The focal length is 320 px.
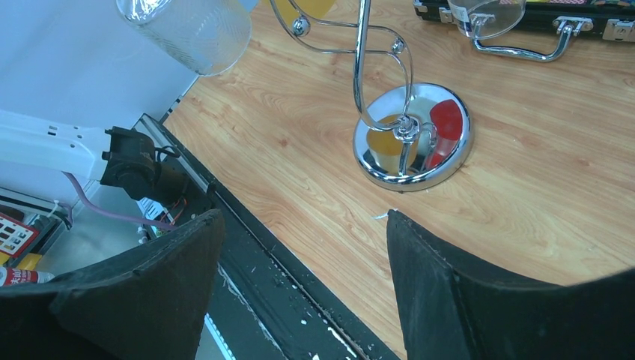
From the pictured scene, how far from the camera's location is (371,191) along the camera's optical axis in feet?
1.33

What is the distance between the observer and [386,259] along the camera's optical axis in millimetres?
363

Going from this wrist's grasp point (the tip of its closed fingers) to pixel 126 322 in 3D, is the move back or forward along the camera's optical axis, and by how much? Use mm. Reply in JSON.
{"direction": "back", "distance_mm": 75}

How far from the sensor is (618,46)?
1.102 ft

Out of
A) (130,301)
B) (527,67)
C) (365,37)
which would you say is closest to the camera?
(130,301)

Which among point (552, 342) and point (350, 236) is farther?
point (350, 236)

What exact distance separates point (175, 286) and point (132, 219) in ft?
1.92

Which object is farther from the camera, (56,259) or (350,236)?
(56,259)

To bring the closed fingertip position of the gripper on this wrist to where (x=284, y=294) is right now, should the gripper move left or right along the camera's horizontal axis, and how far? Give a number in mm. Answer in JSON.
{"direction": "left", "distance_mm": 31}

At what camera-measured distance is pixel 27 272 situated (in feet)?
2.09

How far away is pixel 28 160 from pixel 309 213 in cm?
37.5

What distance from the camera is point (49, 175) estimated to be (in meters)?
0.71

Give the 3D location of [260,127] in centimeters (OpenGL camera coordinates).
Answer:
(-9.4, 8.8, -55.7)

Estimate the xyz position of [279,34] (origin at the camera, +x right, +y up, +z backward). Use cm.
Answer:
(-6.9, 28.8, -64.2)

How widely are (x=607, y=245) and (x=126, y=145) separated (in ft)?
1.91

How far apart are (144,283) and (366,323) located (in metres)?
0.31

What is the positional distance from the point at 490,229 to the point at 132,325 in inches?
13.16

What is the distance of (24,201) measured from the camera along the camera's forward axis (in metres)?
0.70

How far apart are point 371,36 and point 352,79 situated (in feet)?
0.27

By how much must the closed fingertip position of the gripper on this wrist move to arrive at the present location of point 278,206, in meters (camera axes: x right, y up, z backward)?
(-0.045, -0.023, -0.319)

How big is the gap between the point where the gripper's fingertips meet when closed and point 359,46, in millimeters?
189

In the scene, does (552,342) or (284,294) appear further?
(284,294)

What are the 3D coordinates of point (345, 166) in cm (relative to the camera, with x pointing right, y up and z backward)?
(4.3, 1.6, -44.0)

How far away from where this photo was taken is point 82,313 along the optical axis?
6.1 centimetres

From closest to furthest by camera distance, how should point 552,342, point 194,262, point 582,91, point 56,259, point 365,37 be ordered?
point 552,342 → point 194,262 → point 365,37 → point 582,91 → point 56,259

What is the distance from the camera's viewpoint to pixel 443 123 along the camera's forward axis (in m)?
0.37

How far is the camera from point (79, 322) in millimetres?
60
